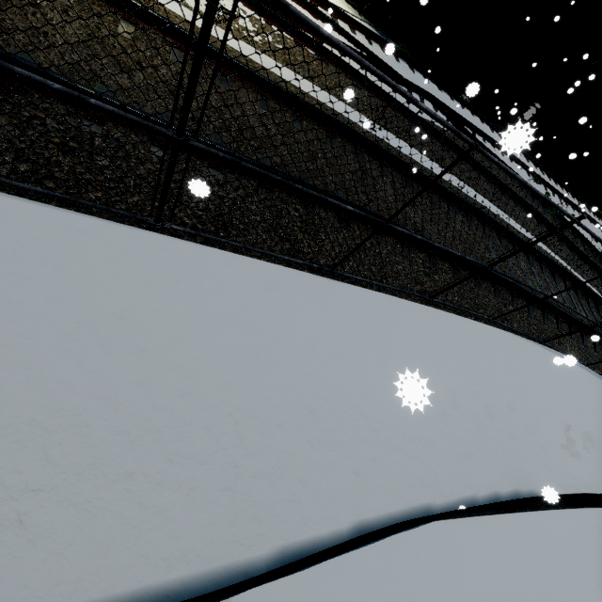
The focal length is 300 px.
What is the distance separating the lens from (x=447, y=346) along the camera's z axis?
4727 mm

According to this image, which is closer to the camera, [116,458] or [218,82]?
[116,458]

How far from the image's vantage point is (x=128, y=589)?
201cm

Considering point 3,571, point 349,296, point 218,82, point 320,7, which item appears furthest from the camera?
point 320,7

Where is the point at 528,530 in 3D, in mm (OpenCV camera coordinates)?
(2725, 2748, 3611)

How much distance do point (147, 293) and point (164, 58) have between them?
11.4 feet

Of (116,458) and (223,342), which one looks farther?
(223,342)

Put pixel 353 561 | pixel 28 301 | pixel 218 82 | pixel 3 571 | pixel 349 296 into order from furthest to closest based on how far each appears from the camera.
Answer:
pixel 218 82 > pixel 349 296 > pixel 353 561 > pixel 28 301 > pixel 3 571

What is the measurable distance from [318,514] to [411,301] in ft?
10.5

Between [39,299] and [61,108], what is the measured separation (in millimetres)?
1961

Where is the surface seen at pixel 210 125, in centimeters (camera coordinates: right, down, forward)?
(-118, -228, 392)

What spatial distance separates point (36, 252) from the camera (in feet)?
7.76

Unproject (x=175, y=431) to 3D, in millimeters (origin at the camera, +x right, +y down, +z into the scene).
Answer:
(-961, 997, 2305)

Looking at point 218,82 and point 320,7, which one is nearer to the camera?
point 218,82

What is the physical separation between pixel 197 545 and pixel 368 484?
1.70 m

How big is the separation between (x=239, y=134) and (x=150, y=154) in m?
1.43

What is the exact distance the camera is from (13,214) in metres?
2.40

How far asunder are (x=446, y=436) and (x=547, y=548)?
5.66 feet

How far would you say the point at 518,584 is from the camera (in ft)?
10.4

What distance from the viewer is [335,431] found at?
9.96 ft

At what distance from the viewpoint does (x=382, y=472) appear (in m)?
3.22

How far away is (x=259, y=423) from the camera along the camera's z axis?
2658 mm

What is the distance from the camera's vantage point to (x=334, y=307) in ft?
12.5
